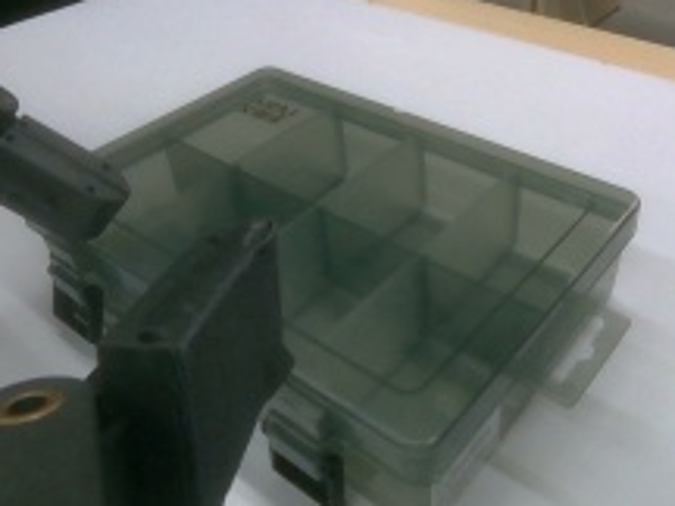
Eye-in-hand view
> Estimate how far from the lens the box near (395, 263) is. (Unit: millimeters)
approximately 237 millimeters
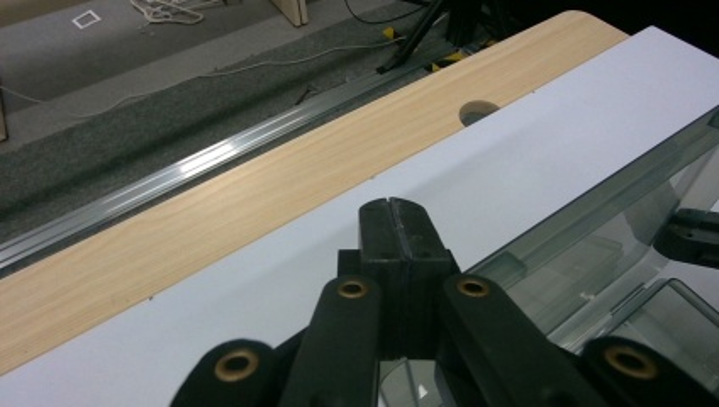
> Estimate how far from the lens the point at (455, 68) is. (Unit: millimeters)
approximately 435 millimeters
